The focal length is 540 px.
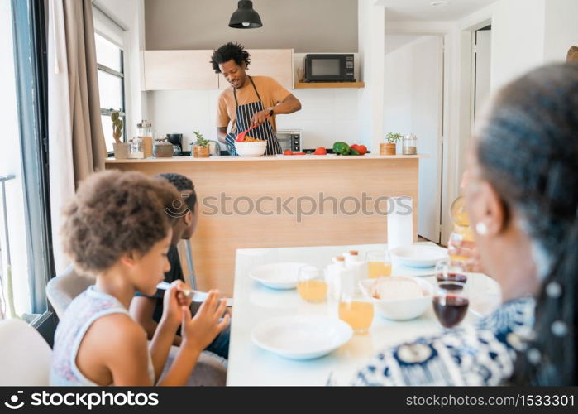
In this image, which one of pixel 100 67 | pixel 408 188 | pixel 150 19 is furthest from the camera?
pixel 150 19

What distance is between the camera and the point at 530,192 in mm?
521

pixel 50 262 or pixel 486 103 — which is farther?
pixel 50 262

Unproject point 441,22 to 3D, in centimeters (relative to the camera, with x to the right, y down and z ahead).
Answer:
(147, -177, 520)

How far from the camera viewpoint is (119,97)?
522cm

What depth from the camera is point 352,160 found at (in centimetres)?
358

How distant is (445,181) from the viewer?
5.43 meters

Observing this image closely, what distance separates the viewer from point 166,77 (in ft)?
17.0

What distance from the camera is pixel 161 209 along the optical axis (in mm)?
1233

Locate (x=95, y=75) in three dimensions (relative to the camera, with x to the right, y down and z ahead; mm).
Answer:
(-1165, -789, 3252)

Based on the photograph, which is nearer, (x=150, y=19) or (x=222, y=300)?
(x=222, y=300)

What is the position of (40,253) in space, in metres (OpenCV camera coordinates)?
(-1.32, 0.25, 2.86)

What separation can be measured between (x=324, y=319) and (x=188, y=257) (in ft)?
6.82

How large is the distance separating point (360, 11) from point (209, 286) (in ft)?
10.9

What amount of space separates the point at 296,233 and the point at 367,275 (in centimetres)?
206

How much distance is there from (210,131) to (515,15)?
3.05 m

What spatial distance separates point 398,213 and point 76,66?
1.99 m

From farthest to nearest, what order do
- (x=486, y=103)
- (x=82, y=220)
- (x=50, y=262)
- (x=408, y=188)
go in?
(x=408, y=188) > (x=50, y=262) > (x=82, y=220) > (x=486, y=103)

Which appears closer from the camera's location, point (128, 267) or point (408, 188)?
point (128, 267)

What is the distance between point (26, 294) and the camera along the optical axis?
2.84 meters

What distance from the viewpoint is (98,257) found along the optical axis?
1.17m

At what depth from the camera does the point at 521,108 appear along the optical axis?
1.73 ft

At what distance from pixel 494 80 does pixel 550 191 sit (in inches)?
172
